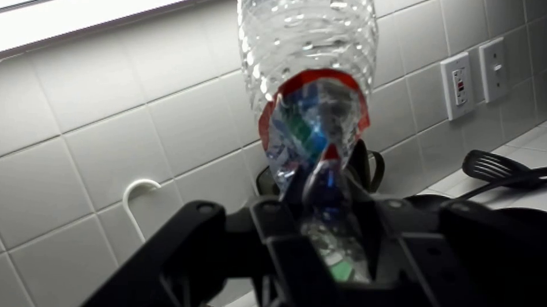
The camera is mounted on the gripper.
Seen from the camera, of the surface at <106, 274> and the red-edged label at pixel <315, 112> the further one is the surface at <106, 274>.
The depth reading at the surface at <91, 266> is 56.6cm.
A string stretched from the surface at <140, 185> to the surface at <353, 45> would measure 47.1cm.
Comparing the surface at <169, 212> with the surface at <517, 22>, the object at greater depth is the surface at <517, 22>.
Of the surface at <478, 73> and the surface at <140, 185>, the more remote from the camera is the surface at <478, 73>.
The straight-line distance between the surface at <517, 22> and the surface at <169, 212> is 76.6cm.
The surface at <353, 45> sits 16.1cm from the camera.
